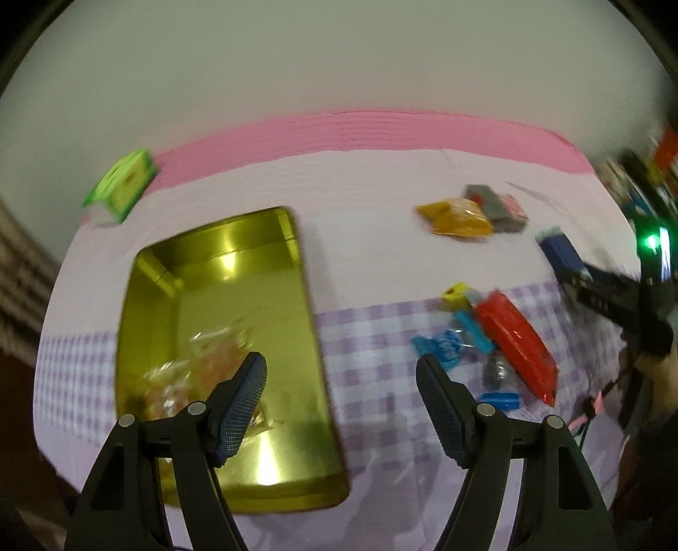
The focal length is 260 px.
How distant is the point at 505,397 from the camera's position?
162 mm

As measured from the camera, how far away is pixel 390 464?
0.158m

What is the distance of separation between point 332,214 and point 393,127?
0.762ft

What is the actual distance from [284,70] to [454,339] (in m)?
0.464

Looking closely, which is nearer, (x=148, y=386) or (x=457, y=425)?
(x=457, y=425)

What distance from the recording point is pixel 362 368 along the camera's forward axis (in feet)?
0.638

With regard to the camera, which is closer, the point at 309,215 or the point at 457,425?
the point at 457,425

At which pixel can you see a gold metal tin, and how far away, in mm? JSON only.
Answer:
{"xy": [243, 300], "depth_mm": 227}

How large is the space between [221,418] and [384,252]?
0.210 metres

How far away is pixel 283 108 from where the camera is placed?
386 mm

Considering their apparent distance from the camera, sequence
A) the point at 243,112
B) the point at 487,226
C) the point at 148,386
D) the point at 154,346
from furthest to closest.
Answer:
the point at 243,112
the point at 487,226
the point at 154,346
the point at 148,386

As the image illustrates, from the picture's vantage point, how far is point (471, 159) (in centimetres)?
32.8

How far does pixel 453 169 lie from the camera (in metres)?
0.315

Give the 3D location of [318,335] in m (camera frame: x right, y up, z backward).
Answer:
(-0.017, -0.039, -0.209)

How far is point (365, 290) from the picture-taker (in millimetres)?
228

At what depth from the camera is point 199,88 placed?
0.310 meters

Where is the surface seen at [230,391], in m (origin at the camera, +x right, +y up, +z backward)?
(-0.038, -0.037, -0.081)

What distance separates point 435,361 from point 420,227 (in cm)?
19.4
